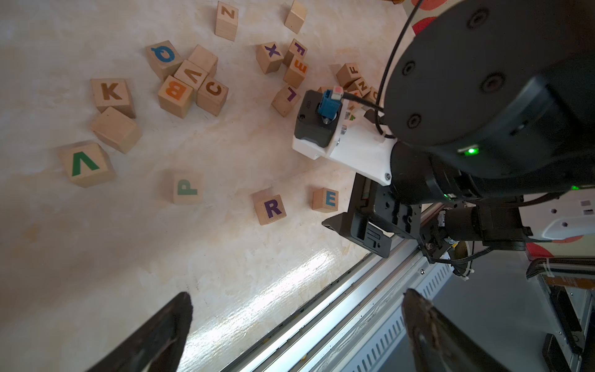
Q1. I'd like the distance from the camera to the spot at [91, 256].
1. 0.42 m 2. 0.10 m 3. 0.05 m 4. 0.21 m
A1. 4.

Q2. I'd like the distance from the camera to the spot at [91, 320].
1. 0.20 m 2. 0.14 m 3. 0.09 m 4. 0.06 m
A2. 1.

Q3. I'd like the distance from the camera to the spot at [53, 75].
1. 0.47 m 2. 0.11 m 3. 0.23 m 4. 0.05 m
A3. 3.

Q4. I'd like the distance from the camera to the spot at [362, 136].
1. 0.77 m 2. 0.19 m 3. 0.39 m 4. 0.10 m
A4. 2.

Q5. I'd like the distance from the camera to the spot at [80, 193].
1. 0.65 m 2. 1.12 m 3. 0.37 m 4. 0.22 m
A5. 4.

Q6. I'd like the distance from the camera to the spot at [52, 69].
1. 0.14 m 2. 0.08 m 3. 0.23 m 4. 0.05 m
A6. 3.

